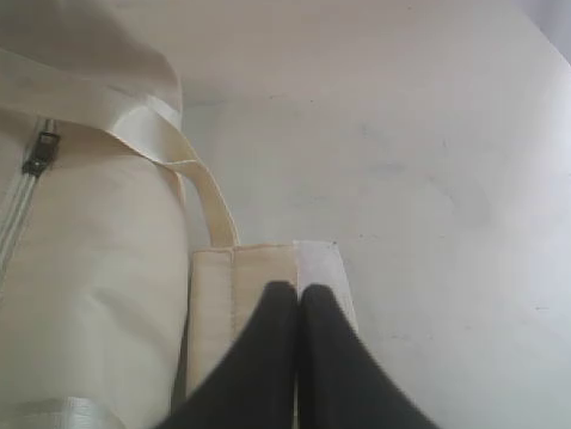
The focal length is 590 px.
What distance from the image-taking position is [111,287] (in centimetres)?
25.6

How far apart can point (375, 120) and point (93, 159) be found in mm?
234

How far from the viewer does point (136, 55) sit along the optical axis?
40.7 centimetres

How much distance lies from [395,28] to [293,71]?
141mm

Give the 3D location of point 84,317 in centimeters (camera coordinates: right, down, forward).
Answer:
(-7.9, 4.0, 23.7)

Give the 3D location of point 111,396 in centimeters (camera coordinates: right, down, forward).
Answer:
(-6.4, 6.6, 22.5)

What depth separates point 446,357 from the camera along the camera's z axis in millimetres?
294

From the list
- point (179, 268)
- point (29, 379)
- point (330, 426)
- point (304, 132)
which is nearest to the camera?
point (330, 426)

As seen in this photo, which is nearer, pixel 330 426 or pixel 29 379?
pixel 330 426

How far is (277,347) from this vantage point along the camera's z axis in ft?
0.301

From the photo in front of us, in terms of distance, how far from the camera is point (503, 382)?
282mm

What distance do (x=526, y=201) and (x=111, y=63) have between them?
0.938ft

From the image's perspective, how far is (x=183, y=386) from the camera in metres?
0.278

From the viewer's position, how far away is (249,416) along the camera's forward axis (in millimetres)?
74

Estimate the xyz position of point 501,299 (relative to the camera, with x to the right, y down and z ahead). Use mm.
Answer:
(116, 45, 320)

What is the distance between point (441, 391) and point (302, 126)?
9.57 inches

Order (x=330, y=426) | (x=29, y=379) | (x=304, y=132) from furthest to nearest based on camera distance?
(x=304, y=132) > (x=29, y=379) > (x=330, y=426)

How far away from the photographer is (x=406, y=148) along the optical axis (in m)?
0.431

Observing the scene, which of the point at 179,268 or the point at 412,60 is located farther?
the point at 412,60

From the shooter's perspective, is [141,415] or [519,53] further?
[519,53]

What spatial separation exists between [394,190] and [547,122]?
15.1 centimetres

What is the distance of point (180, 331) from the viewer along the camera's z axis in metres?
0.286

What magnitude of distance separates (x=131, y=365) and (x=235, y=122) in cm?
26.2
